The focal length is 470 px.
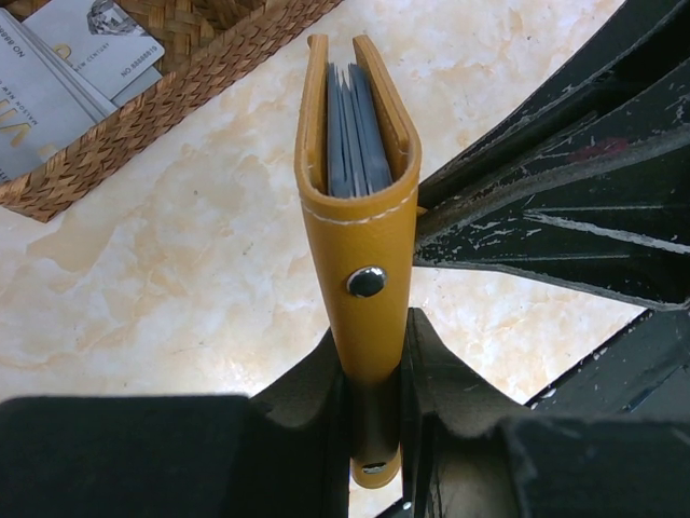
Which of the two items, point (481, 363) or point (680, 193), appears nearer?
point (680, 193)

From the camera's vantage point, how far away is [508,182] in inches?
4.27

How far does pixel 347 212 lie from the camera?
66 mm

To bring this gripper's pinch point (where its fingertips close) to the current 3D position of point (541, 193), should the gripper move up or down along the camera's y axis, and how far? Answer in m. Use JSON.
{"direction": "up", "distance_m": 0.035}

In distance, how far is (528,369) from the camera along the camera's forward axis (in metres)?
0.361

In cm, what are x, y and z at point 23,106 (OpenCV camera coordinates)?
(-15.7, -7.5, 24.0)

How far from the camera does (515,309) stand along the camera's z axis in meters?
0.357

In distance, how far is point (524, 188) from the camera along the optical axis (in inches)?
4.13

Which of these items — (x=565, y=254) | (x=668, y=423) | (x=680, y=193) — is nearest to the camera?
(x=668, y=423)

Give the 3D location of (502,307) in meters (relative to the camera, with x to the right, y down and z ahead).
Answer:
(0.123, 0.037, 0.353)

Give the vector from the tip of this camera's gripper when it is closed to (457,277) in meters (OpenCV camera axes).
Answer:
(0.071, -0.005, 0.192)

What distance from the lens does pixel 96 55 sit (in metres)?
0.260

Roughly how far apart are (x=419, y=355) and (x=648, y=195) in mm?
69

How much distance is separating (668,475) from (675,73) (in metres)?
0.087

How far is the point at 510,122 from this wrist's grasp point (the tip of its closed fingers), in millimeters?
70

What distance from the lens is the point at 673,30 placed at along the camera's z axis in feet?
0.299

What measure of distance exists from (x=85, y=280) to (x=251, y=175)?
109 mm

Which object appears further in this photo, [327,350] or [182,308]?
[182,308]

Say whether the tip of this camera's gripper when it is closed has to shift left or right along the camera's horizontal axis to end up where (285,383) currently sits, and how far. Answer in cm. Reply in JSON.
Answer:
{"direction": "left", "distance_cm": 2.4}

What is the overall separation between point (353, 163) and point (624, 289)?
0.091 meters

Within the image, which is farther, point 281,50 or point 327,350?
point 281,50

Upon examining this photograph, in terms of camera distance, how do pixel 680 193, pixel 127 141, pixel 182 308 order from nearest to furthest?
1. pixel 680 193
2. pixel 127 141
3. pixel 182 308

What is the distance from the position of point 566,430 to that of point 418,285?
11.62 inches

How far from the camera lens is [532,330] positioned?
0.363 metres

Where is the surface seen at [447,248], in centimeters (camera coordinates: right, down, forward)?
(2.9, -0.3, 12.8)

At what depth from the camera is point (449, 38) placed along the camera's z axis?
341 mm

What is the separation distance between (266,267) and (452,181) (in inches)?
7.51
